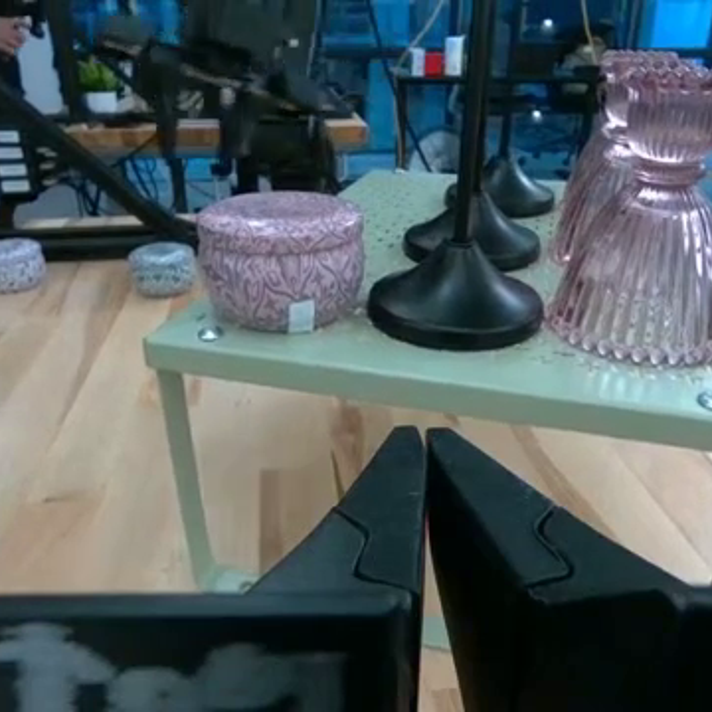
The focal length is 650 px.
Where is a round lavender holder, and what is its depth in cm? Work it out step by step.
Position in the image: (283, 248)
Edges: (200, 262), (362, 262)
Apparent size = 362 − 200 = 162 px
Actual size ≈ 5.8 cm
Distance from the camera = focal length × actual size ÷ apparent size = 650 × 5.8 ÷ 162 = 23.3 cm
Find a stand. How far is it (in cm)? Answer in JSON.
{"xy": [449, 305], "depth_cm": 22.9}
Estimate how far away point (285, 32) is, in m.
0.54
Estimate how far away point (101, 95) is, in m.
1.78
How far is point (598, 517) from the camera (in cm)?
35.0
